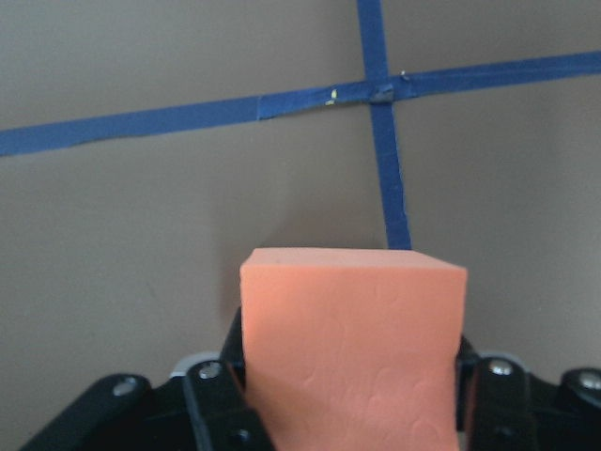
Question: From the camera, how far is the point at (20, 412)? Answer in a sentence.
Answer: It's about 166 mm away.

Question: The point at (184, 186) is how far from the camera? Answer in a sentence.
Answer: It's 176 mm away.

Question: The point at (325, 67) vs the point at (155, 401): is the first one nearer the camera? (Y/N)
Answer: N.

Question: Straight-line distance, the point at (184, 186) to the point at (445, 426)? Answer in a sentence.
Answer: My estimate is 126 mm.

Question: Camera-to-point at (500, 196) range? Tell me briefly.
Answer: Around 191 mm.

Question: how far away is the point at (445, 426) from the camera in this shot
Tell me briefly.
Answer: Roughly 121 mm from the viewpoint.

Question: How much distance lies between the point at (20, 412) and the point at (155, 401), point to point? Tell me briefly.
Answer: approx 99 mm

